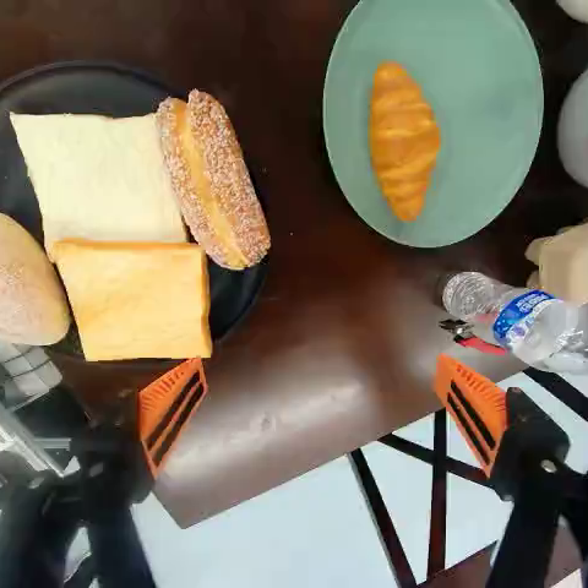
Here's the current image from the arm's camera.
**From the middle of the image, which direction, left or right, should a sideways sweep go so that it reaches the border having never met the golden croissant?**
left

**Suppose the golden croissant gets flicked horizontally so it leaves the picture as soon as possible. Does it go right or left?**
right

